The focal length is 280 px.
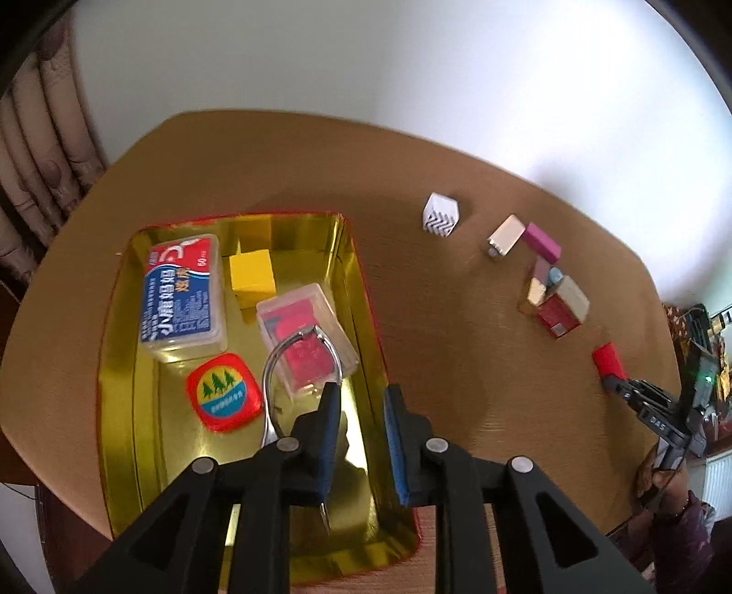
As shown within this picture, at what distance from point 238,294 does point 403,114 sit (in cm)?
42.0

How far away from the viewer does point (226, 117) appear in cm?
33.3

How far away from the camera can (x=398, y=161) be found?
0.332 m

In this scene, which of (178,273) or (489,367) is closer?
(178,273)

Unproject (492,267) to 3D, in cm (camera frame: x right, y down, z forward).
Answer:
(13.7, -4.9, 27.0)

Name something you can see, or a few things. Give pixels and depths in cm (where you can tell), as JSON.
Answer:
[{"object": "yellow block", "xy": [252, 276], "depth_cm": 18.4}, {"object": "gold tin tray", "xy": [119, 365]}, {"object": "blue-and-red box", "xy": [183, 297], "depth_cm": 15.6}, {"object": "metal carabiner clip", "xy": [293, 365], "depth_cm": 16.1}, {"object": "red badge", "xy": [222, 397], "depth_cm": 15.0}]

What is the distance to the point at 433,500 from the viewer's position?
61mm

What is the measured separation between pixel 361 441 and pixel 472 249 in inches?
8.58

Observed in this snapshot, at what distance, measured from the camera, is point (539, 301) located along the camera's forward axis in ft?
0.811

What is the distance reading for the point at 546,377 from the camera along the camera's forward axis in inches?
8.64

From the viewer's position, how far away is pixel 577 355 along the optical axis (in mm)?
241

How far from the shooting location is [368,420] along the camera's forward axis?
0.575ft

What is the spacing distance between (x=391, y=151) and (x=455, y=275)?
0.709ft

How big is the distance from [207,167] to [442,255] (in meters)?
0.290

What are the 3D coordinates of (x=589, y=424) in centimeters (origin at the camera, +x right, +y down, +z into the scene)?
(23.9, 11.7, 20.5)

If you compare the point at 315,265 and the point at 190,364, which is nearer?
the point at 190,364

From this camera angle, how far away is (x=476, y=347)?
0.721 ft

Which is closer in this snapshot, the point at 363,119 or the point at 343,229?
the point at 343,229
